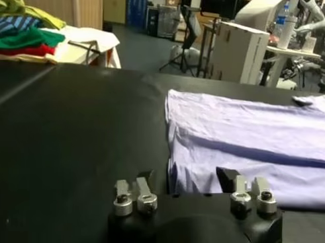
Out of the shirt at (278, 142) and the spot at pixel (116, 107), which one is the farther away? the spot at pixel (116, 107)
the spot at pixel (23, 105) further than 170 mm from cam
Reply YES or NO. YES
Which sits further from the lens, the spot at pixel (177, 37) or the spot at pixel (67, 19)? the spot at pixel (177, 37)
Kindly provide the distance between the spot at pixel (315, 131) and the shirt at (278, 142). around 114 mm
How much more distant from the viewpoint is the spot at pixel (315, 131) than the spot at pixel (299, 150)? around 64 mm
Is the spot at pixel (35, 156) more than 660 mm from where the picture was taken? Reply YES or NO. NO
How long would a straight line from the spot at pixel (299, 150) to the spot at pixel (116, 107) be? around 316 mm
